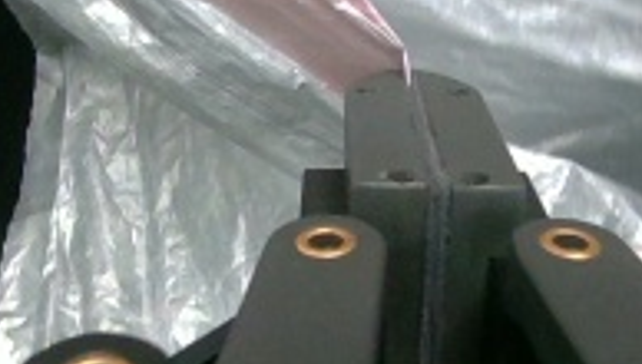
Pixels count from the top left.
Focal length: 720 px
### What is the distance between the camera and point <580, 250>, in centimetres?
About 8 cm.

### What depth does the camera see point <468, 180> at, in centimetres?
About 8 cm.

### Find the real distance, not the image one, between point <491, 285> and point <428, 246>. Measure in centimetres.
About 1 cm.

### How far does point <114, 355> lie from the point of view of this shot, in centimetres?
About 6 cm.

